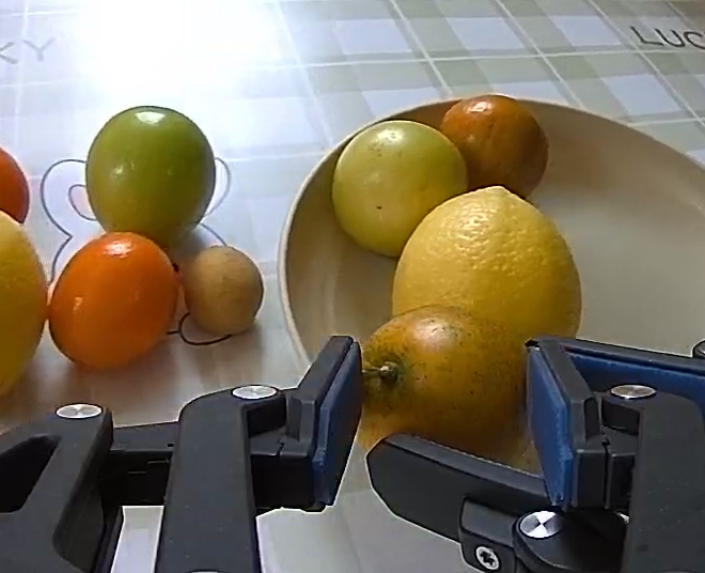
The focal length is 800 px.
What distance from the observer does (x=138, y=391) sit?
0.778 ft

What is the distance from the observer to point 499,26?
410 mm

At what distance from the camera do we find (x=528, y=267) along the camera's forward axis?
21.6cm

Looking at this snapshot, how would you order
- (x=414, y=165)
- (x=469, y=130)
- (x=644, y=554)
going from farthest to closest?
(x=469, y=130) > (x=414, y=165) > (x=644, y=554)

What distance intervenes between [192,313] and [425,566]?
103mm

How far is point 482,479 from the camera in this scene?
0.127 meters

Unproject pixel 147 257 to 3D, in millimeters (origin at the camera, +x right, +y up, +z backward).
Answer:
(-60, 8, -231)

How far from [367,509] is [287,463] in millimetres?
126

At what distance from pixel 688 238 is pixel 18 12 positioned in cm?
32.9

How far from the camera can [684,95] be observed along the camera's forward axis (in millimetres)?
391

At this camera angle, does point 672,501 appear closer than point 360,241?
Yes

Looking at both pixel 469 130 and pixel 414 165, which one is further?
pixel 469 130

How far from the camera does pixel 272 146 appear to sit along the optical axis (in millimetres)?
319

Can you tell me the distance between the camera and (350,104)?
34.4 centimetres

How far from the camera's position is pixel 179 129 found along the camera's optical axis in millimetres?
255

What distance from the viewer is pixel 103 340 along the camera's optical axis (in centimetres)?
22.2

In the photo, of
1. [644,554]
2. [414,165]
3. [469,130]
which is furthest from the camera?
[469,130]

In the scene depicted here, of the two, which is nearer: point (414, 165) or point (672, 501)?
point (672, 501)

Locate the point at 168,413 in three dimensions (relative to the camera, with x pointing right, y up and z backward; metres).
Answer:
(-0.055, -0.039, -0.234)

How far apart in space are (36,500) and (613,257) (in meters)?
0.259

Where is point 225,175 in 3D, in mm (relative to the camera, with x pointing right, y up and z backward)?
(-49, 42, -304)

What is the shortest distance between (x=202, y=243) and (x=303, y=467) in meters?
0.185

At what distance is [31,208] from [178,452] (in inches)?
8.41
